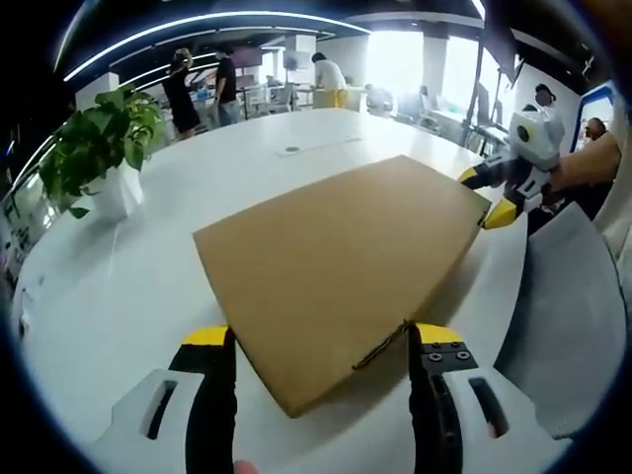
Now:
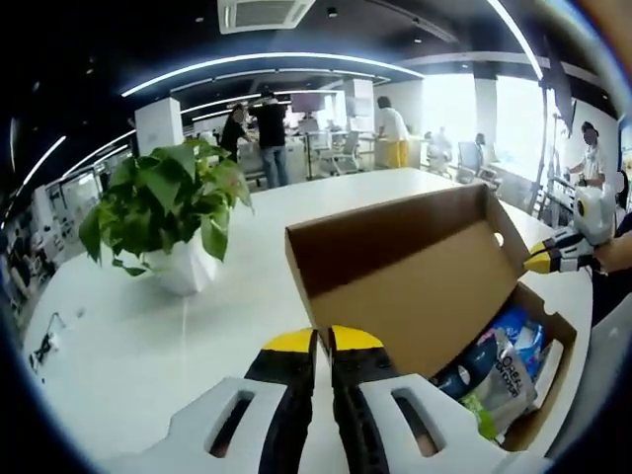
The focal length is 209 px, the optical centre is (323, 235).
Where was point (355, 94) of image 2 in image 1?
[297, 48]
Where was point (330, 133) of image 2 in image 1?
[268, 88]
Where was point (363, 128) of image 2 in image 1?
[301, 80]
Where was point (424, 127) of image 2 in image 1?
[366, 80]
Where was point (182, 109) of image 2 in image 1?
[121, 81]
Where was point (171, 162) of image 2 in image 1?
[107, 104]
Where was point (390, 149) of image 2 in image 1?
[327, 98]
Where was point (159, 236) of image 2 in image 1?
[96, 163]
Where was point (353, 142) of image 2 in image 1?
[288, 92]
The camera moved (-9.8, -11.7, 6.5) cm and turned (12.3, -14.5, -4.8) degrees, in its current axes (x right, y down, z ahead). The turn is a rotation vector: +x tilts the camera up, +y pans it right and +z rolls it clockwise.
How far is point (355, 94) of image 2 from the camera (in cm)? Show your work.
In image 1: (297, 48)
Lens distortion: too large to triangulate
Depth by eye ≈ 515.0 cm
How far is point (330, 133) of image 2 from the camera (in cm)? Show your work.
In image 1: (268, 88)
Lens distortion: too large to triangulate
Depth by eye ≈ 450.8 cm
